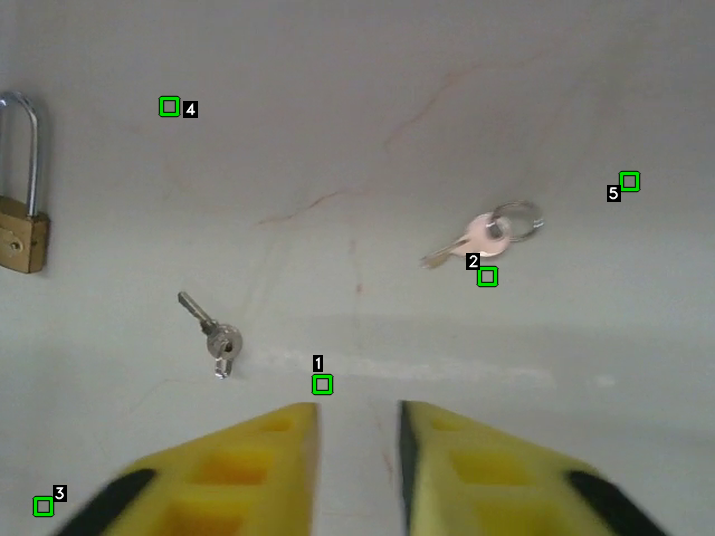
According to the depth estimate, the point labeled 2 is 0.148 metres from the camera.
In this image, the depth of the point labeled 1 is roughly 0.176 metres.
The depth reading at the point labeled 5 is 0.130 metres.
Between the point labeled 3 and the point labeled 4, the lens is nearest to the point labeled 4.
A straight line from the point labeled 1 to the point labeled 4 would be 0.122 metres long.
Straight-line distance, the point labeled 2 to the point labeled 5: 0.050 metres.
